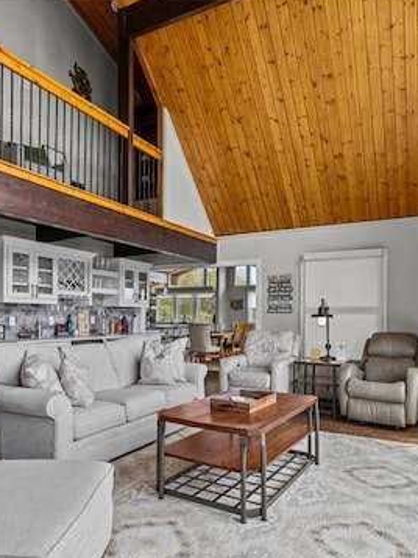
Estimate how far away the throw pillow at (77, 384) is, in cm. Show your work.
Endpoints: (66, 355), (82, 407)
Real span ≈ 41.5 cm
Span in pixels = √((82 − 66)² + (407 − 355)²) = 54 px
Focal length ≈ 440 px
Distance = focal length × real span / span in pixels = 440 × 41.5 / 54 = 338.1 cm
